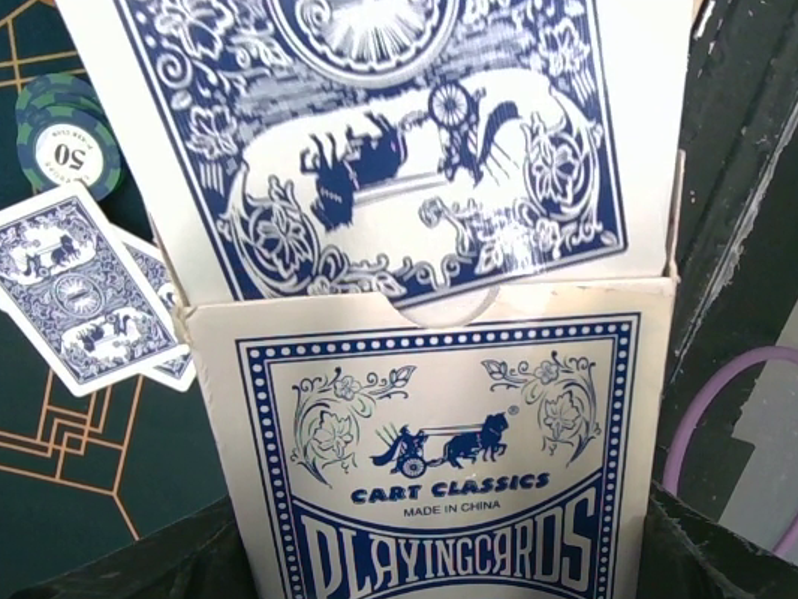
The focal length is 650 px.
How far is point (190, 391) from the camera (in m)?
0.320
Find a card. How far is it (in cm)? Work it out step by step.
Location: (66, 283)
Opposite edges: (12, 207), (127, 378)
Size in the image = √((127 - 12)² + (378 - 207)²) = 206 px
Real size ≈ 8.7 cm
Depth = focal length × real size / size in the image = 650 × 8.7 / 206 = 27.5 cm
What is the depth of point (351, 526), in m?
0.096
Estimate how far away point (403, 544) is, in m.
0.091
